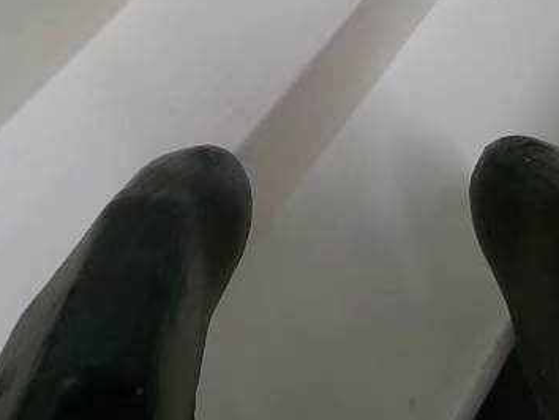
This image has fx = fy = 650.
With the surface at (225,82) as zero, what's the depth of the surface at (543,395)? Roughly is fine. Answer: -8 centimeters
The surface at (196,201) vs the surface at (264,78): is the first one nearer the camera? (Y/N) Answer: Y
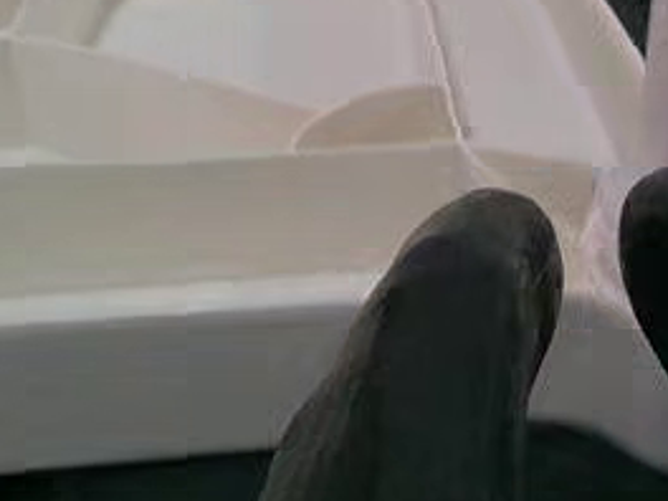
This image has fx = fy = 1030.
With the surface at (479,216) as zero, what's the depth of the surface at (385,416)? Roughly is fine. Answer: -2 centimeters
